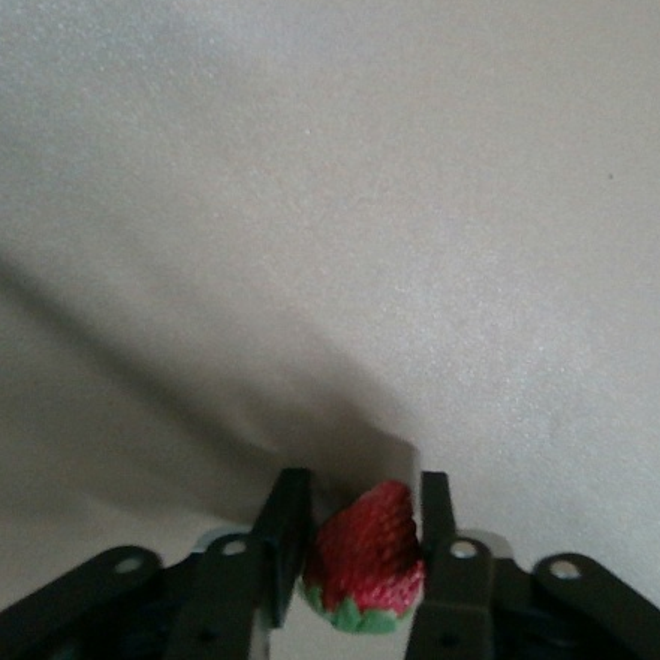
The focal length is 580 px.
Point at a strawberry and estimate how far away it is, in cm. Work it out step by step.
Location: (362, 573)
Endpoints: (350, 506), (373, 632)
Size in pixels = √((373 − 350)² + (632 − 506)²) = 128 px
Real size ≈ 2.9 cm
Depth = focal length × real size ÷ size in pixels = 580 × 2.9 ÷ 128 = 13.1 cm
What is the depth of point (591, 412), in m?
0.170
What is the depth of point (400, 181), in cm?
14.6
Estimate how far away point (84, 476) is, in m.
0.139
